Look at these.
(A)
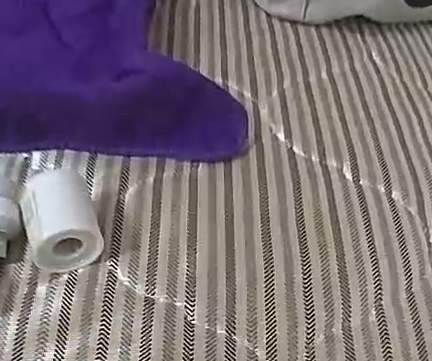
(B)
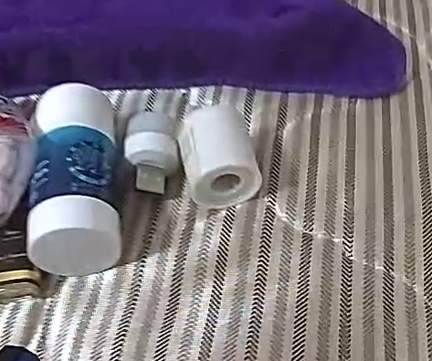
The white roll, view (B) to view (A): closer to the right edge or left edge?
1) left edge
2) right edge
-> 1
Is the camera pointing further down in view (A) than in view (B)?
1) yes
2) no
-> 2
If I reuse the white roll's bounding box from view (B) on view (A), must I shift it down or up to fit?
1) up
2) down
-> 2
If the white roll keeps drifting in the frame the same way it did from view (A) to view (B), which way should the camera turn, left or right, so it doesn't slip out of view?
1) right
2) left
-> 1
